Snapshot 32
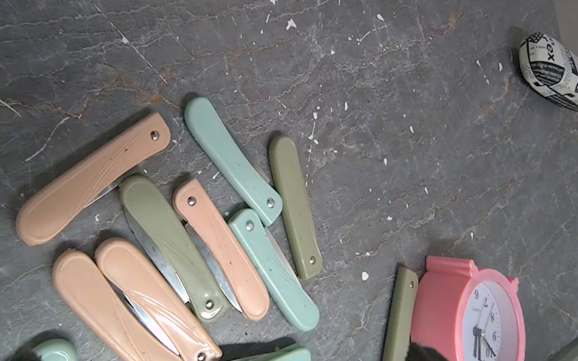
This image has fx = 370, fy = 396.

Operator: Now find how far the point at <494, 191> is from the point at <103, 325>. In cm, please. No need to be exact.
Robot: 42
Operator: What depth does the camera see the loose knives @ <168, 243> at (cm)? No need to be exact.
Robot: 22
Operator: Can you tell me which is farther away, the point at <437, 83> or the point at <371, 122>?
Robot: point at <437, 83>
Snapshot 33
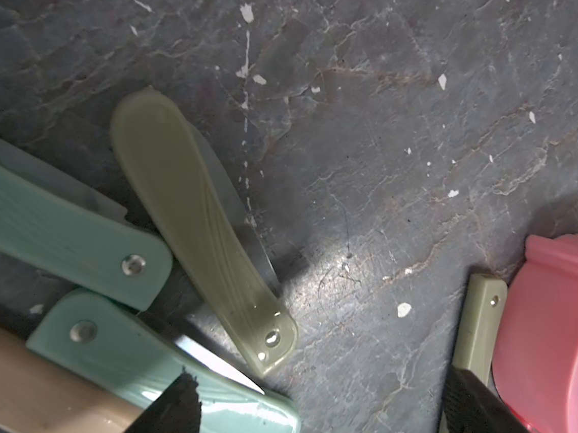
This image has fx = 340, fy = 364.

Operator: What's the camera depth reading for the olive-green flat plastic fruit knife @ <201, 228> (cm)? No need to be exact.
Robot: 11
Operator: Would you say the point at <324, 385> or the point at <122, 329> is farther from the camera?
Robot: point at <324, 385>
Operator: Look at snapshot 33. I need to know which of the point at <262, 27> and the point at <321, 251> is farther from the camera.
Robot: point at <321, 251>
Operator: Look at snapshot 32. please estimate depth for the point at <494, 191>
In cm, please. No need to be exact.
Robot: 46
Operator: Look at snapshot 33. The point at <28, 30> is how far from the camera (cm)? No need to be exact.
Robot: 10
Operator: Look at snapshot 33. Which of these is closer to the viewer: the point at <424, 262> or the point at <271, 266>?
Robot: point at <271, 266>
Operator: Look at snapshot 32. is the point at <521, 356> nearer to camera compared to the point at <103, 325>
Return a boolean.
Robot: False
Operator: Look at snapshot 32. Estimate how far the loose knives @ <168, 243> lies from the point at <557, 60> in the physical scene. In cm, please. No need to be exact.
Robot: 50
